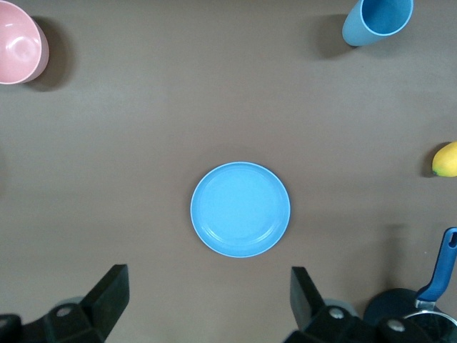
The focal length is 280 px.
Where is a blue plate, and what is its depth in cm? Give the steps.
Pixel: (240, 205)
Edges: (196, 187), (284, 231)
Apparent size = √((284 − 196)² + (231 − 187)²) = 98 px
True size ≈ 19.9 cm
Depth = focal length × true size ÷ apparent size = 280 × 19.9 ÷ 98 = 56.9 cm
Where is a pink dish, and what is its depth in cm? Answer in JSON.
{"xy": [24, 49], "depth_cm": 51.9}
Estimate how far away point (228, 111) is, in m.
0.538
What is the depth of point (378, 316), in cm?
56.2
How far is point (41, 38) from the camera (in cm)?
47.9
